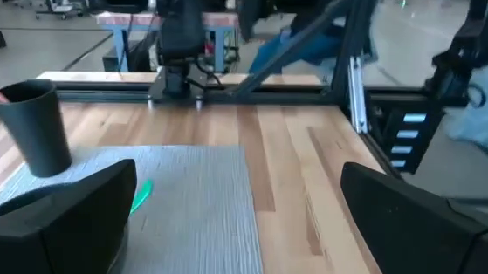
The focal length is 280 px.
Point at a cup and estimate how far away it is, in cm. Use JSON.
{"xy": [38, 129], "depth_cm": 38.6}
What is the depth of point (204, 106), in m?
0.634
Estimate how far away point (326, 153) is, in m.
0.488
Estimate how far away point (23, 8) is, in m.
4.986
